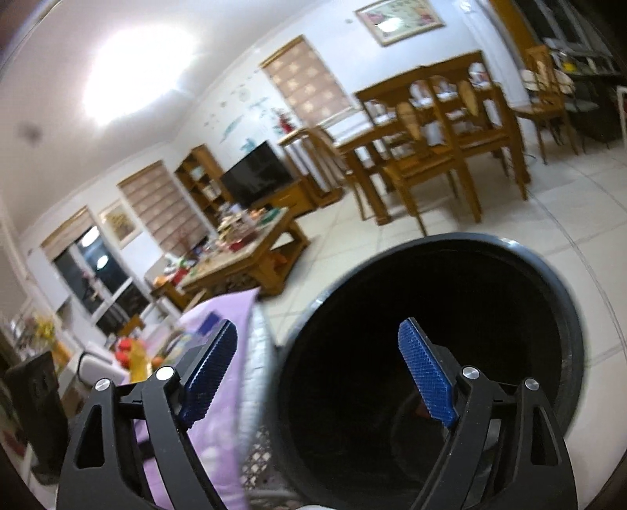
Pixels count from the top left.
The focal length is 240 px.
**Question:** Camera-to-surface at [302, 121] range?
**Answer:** 3.3 m

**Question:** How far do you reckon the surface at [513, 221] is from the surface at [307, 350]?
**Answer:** 1.6 m

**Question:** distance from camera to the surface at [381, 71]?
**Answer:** 2.5 m

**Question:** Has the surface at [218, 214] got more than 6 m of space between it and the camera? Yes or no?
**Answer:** no

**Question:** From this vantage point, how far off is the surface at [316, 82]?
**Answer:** 2.9 m

